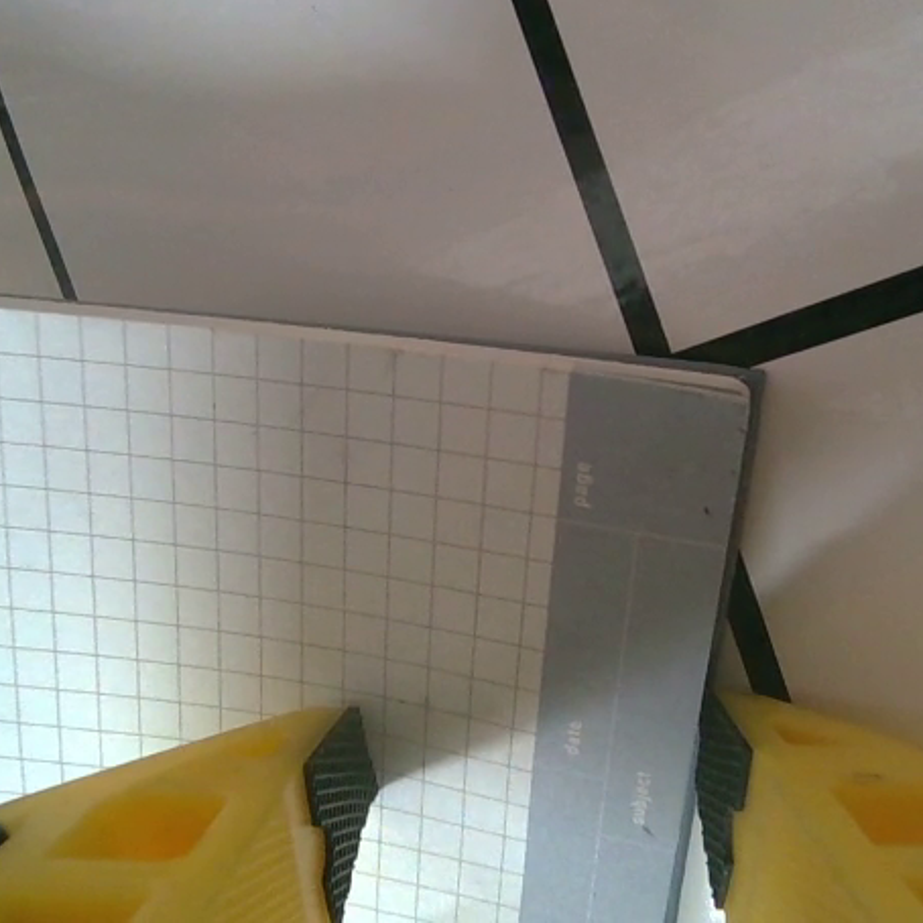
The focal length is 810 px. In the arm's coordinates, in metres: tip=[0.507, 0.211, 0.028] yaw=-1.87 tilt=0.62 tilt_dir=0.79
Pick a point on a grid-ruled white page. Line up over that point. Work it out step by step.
Grid-ruled white page: pixel (143, 537)
Going straight down, the gripper lands at: (533, 730)
Offset right in the image ~ -0.050 m
Offset up in the image ~ 0.021 m
Image right, in the arm's axes = (cos(yaw), sin(yaw)) = (cos(-1.87), sin(-1.87)) = (-0.295, -0.956)
Image up, in the arm's axes = (-sin(yaw), cos(yaw)) = (0.956, -0.295)
Move = offset right * image right + offset up * image up = -0.050 * (-0.295, -0.956) + 0.021 * (0.956, -0.295) = (0.035, 0.042) m
New position = tip + move = (0.507, 0.211) + (0.035, 0.042) = (0.542, 0.253) m
Distance to move = sqrt(0.035**2 + 0.042**2) = 0.055 m
Lined up before the move (within 0.02 m)? 0.055 >= 0.02, so no
